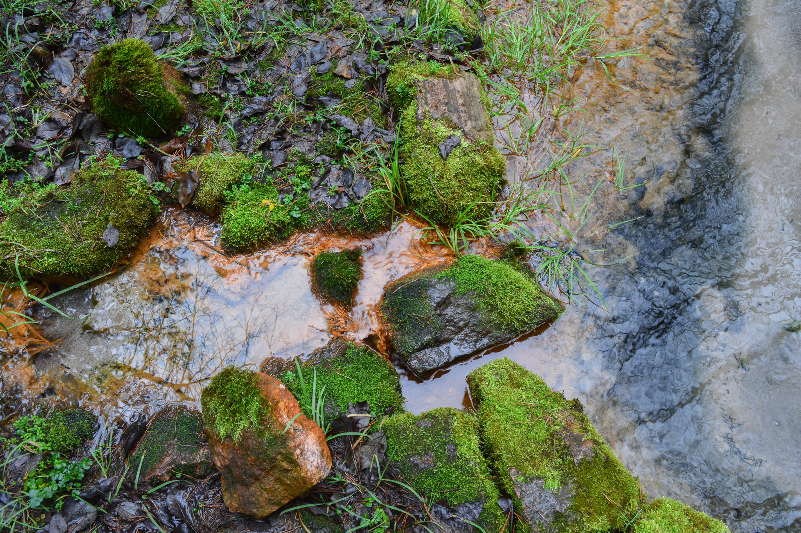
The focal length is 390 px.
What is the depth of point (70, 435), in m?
2.490
